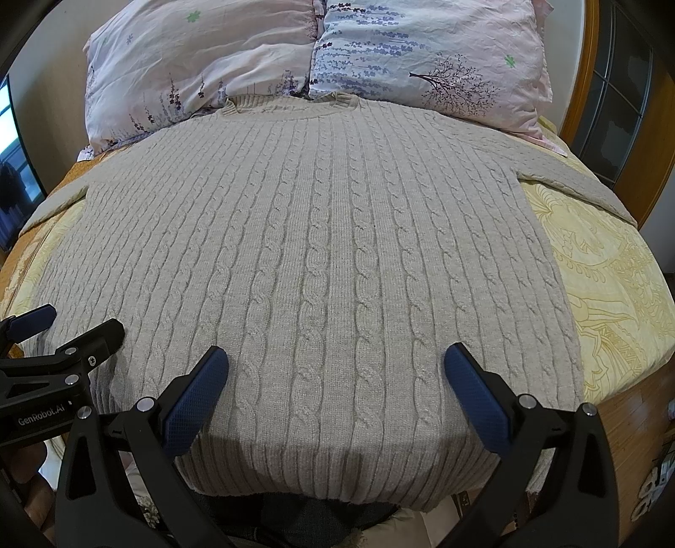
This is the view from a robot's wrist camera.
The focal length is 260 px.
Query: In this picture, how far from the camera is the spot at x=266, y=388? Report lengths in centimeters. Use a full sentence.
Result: In this image, the depth of the spot at x=266, y=388 is roughly 11 centimeters.
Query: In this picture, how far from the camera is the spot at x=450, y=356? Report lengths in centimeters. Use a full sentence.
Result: In this image, the depth of the spot at x=450, y=356 is roughly 11 centimeters.
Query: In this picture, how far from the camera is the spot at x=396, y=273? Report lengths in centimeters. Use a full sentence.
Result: In this image, the depth of the spot at x=396, y=273 is roughly 14 centimeters.
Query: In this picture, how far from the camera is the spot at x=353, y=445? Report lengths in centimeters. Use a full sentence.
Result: In this image, the depth of the spot at x=353, y=445 is roughly 9 centimeters.
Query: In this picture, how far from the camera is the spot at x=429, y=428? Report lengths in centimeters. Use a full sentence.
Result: In this image, the depth of the spot at x=429, y=428 is roughly 9 centimeters.
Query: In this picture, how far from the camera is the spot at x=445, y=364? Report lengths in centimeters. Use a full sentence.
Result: In this image, the depth of the spot at x=445, y=364 is roughly 11 centimeters.
